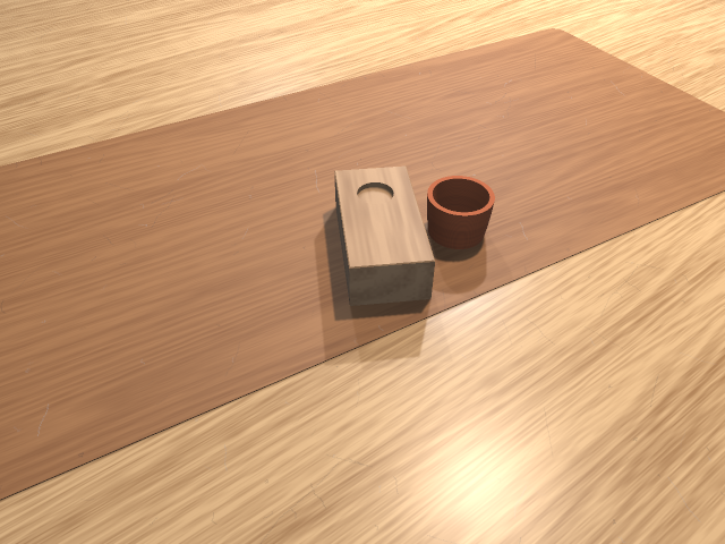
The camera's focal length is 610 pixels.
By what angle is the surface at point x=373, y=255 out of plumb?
90°

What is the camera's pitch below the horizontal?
43°

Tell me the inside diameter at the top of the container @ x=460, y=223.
2.9 centimetres

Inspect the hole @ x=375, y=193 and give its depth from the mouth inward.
0.3 centimetres

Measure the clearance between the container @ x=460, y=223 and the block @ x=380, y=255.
0.6 centimetres

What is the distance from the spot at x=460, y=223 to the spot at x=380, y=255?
5.2 centimetres

